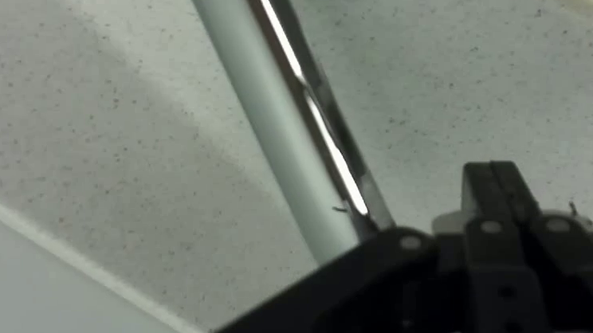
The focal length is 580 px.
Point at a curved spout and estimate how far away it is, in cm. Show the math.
Position in the image: (240, 0)
Opposite edges: (217, 53), (295, 16)
Apparent size = √((295 - 217)² + (53 - 16)²) = 86 px
Real size ≈ 2.1 cm
Depth = focal length × real size / apparent size = 580 × 2.1 / 86 = 14.2 cm
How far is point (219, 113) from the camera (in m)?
0.326
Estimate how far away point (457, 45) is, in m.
0.255
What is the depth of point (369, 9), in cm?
25.0
